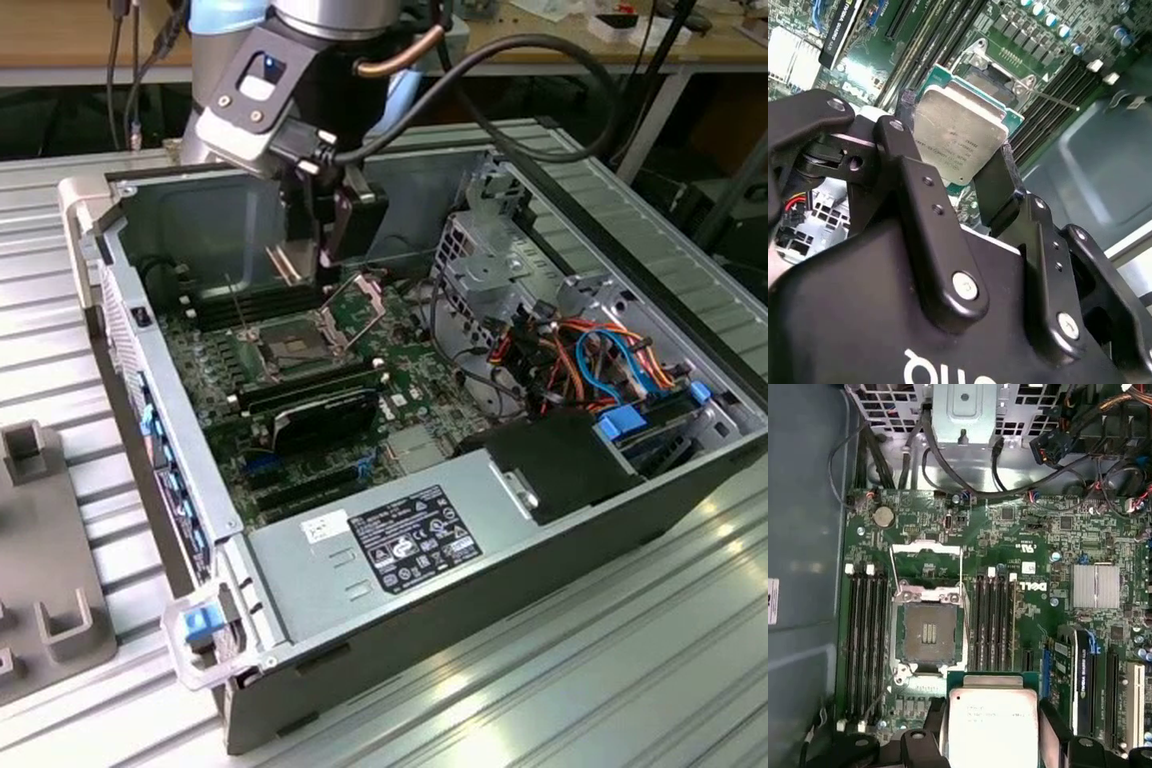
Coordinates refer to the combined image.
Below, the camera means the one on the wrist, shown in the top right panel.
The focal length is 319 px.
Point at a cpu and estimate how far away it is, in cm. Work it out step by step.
Pixel: (961, 133)
Opposite edges: (917, 106), (993, 154)
Size in pixels = √((993 − 917)² + (154 − 106)²) = 90 px
Actual size ≈ 4.2 cm
Distance from the camera = focal length × actual size / size in pixels = 319 × 4.2 / 90 = 14.9 cm
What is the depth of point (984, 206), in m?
0.147
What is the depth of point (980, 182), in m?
0.156
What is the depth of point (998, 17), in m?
0.250
